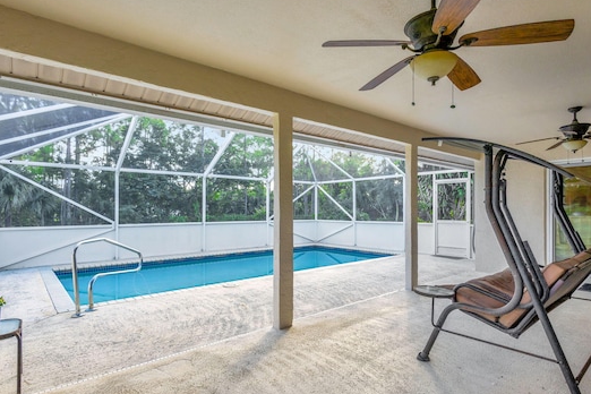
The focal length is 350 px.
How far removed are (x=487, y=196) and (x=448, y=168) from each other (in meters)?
6.15

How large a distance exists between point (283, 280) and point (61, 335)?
7.31 ft

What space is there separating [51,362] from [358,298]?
3343 millimetres

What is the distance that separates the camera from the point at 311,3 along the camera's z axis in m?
2.10

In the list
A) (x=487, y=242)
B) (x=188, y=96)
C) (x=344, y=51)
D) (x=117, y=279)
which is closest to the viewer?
(x=344, y=51)

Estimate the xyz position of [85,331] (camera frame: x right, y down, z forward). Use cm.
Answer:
(-212, 137, 372)

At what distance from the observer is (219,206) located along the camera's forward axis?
10427 mm

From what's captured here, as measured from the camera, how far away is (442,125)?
5.01 metres

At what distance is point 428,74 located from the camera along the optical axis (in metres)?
1.94

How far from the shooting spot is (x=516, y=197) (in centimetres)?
613

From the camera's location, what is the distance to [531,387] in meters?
2.24

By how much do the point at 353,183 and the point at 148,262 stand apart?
633 cm

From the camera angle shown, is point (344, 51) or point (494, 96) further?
point (494, 96)

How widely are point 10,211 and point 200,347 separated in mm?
7034

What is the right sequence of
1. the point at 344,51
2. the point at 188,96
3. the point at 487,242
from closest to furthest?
the point at 344,51 < the point at 188,96 < the point at 487,242

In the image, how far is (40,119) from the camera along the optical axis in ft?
20.5

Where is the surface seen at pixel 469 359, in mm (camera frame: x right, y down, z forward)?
(1389, 1297, 2685)

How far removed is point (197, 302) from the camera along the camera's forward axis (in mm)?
4714

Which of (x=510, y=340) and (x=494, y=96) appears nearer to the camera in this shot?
(x=510, y=340)

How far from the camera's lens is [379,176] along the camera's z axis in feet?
35.1

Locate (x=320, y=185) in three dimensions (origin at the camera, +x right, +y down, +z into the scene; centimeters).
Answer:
(91, -40, 1222)

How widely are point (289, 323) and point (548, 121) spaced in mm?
4343
